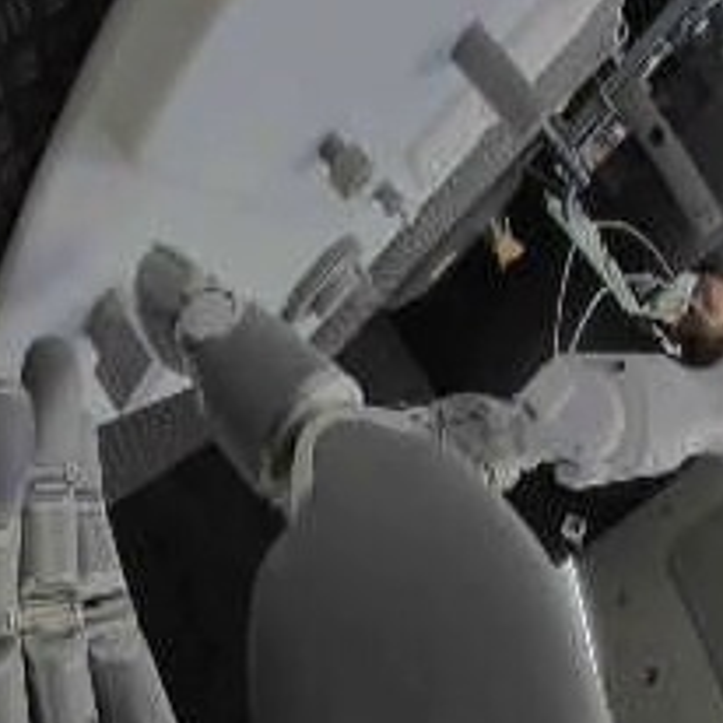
Input: Which is at less depth: the spot at pixel (19, 103) or the spot at pixel (275, 135)?
Output: the spot at pixel (19, 103)
Input: What's the distance between the spot at pixel (275, 135) and the spot at pixel (93, 180)? Give it in centimeters.
Output: 4.4 cm
Input: Estimate how far from the lens the spot at pixel (475, 54) is. Give it in centimeters.
Output: 16.1 cm
Input: Give the depth of the spot at pixel (93, 180) relative to the camera. Give it in centimeters.
Output: 8.5 cm
Input: Which is the closer of the two, the spot at pixel (335, 247) or the spot at pixel (191, 205)?
Output: the spot at pixel (191, 205)
